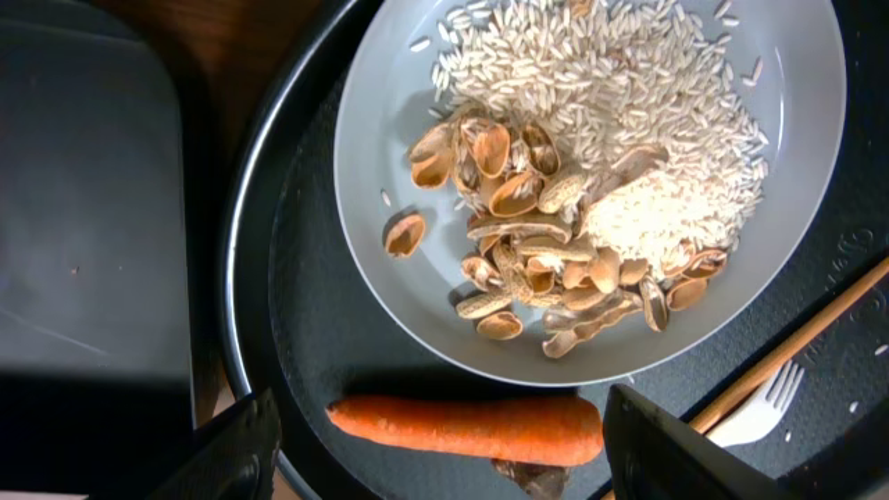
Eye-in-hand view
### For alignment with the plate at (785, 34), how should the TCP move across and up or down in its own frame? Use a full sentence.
The sideways and vertical offset from the gripper's axis to the plate at (785, 34) is 121 millimetres to the right and 72 millimetres up.

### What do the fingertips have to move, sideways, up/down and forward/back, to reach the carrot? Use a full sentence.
In the tool frame, the carrot is offset from the fingertips by 41 millimetres to the right, 93 millimetres down and 79 millimetres forward.

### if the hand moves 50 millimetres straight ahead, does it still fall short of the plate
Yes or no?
Yes.

